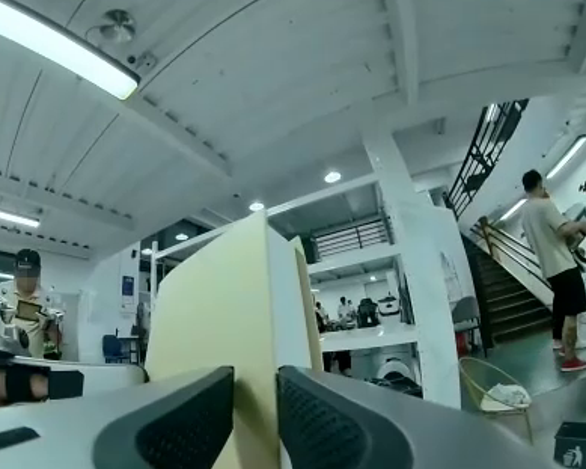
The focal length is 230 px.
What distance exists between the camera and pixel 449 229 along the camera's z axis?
289.9 cm

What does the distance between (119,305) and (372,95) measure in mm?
5305

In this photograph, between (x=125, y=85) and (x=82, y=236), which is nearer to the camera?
(x=125, y=85)

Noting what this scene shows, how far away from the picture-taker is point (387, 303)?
16.906 feet

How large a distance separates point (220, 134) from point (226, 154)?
11.01 inches

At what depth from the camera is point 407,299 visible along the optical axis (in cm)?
138.4

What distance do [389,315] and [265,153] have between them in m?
4.537

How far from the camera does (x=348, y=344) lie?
3.404 ft

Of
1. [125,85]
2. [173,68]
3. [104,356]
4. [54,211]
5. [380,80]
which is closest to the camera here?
[125,85]

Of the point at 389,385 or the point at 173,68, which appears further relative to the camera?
the point at 173,68

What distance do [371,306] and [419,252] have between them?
13.805 feet

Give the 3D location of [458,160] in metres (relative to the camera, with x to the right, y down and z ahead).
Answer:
(4.423, -2.015, 5.439)

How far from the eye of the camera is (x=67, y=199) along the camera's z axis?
204.4 cm

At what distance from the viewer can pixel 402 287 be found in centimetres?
143.4

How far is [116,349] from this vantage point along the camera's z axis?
3081 mm

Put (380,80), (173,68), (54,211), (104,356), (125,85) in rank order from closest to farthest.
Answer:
1. (125,85)
2. (173,68)
3. (380,80)
4. (54,211)
5. (104,356)

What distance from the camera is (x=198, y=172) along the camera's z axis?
2.370 metres

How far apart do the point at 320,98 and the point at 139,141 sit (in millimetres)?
1646

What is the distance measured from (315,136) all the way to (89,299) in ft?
14.893

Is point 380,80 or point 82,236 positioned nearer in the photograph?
point 380,80

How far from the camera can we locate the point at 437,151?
5.652m

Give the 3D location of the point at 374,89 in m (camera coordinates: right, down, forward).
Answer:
(0.714, -1.236, 1.786)

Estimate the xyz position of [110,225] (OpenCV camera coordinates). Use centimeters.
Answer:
(-255.0, -18.6, 261.5)
